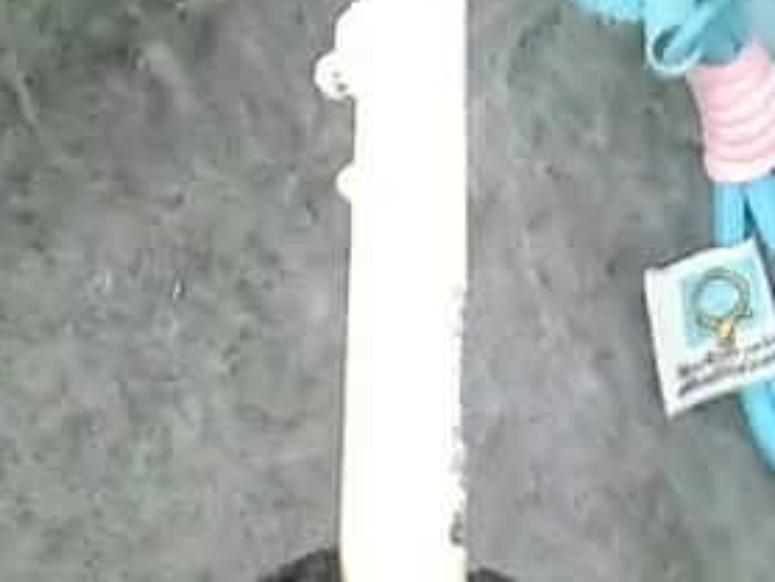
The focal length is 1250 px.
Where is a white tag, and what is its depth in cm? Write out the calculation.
Location: (715, 318)
Endpoints: (696, 254), (727, 392)
Size in the image = √((727 - 696)² + (392 - 254)²) = 141 px
Physical size ≈ 2.9 cm
Depth = focal length · physical size / size in the image = 1250 · 2.9 / 141 = 25.7 cm
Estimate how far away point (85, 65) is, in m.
0.24
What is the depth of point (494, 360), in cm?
25.3
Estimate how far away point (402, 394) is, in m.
0.13
